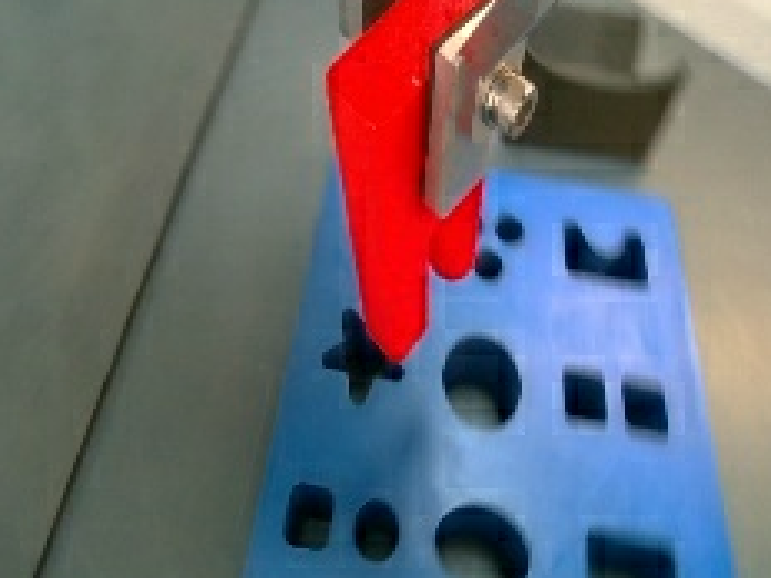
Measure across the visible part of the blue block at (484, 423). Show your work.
Physical size ≈ 23.0 cm
Opposite edges: (277, 423), (706, 423)
Size in the image = 706 − 277 = 429 px
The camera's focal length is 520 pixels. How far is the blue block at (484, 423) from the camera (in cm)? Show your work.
Distance = focal length × physical size ÷ size in the image = 520 × 23.0 ÷ 429 = 27.9 cm
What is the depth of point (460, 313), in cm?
30.7
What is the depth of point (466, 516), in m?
0.269
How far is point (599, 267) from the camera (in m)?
0.339
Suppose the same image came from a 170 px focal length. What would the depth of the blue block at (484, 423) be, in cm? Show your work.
Distance = focal length × physical size ÷ size in the image = 170 × 23.0 ÷ 429 = 9.1 cm
